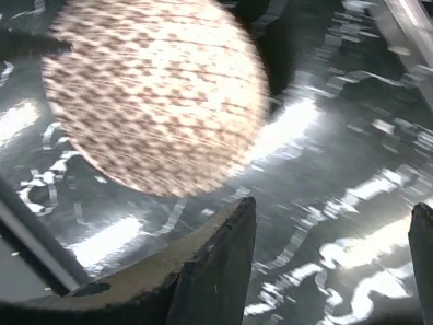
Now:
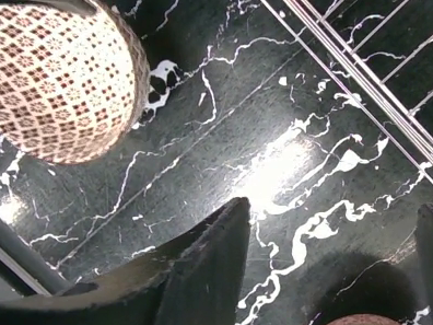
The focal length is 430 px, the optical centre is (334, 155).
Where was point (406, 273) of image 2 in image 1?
out of view
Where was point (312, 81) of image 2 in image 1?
[421, 134]
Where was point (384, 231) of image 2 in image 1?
out of view
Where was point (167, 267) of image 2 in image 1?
on the gripper
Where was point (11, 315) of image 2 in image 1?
on the gripper
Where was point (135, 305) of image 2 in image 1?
on the gripper
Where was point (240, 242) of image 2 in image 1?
on the gripper
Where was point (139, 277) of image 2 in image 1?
on the gripper
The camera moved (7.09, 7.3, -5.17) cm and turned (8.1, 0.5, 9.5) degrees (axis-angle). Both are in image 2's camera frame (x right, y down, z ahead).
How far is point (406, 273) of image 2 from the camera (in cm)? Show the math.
Same point in image 1: out of view, so can't triangulate
Depth by eye ≈ 35.9 cm
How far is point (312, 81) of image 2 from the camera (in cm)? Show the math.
Same point in image 1: (421, 134)
Lens distortion: small
With the camera's turn undone = (421, 134) rotated by (-8.1, -0.5, -9.5) degrees = (418, 181)
Parallax in x = 418 − 312 = 106 px
Pixels from centre = 418 − 334 = 84 px
Depth = (focal length × move right − pixels from centre × move ahead) ÷ parallax = (430 × 7.09 − 84 × (-5.17)) ÷ 106 = (3048.7 − (-434.28)) ÷ 106 = 3482.98 ÷ 106 = 32.9 cm
